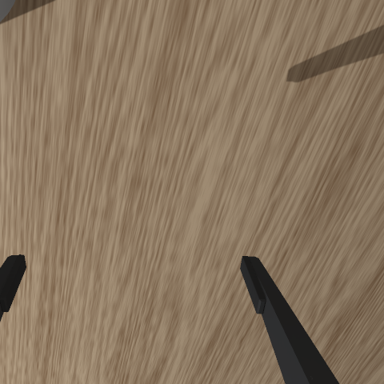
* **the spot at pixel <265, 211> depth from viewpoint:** 23.5 centimetres.
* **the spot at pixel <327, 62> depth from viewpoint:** 19.6 centimetres.
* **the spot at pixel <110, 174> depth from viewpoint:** 21.0 centimetres.
